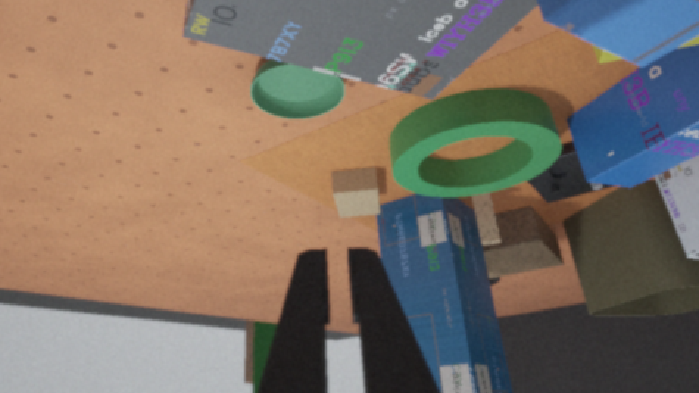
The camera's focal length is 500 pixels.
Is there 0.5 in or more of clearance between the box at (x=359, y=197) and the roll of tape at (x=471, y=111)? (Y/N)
Y
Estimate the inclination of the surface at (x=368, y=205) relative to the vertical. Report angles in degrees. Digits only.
90
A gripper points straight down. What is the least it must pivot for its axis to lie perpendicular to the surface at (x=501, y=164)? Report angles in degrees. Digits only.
90
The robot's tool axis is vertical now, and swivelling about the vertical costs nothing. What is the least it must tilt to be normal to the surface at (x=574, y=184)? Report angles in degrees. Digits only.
0
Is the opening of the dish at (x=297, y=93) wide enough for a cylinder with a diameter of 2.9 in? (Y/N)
N
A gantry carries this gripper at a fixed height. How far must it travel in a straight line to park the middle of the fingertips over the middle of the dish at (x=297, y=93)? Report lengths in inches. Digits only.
4.0
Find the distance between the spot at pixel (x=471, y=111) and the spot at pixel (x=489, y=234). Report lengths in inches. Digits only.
6.1
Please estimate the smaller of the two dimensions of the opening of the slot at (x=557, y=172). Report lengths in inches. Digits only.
0.4
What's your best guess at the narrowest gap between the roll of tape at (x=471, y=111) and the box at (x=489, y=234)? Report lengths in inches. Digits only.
1.6
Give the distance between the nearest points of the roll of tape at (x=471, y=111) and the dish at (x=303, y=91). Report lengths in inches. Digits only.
2.3
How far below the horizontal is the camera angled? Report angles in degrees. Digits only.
23
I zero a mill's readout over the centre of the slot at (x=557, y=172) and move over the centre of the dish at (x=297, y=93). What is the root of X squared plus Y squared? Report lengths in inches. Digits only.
9.2
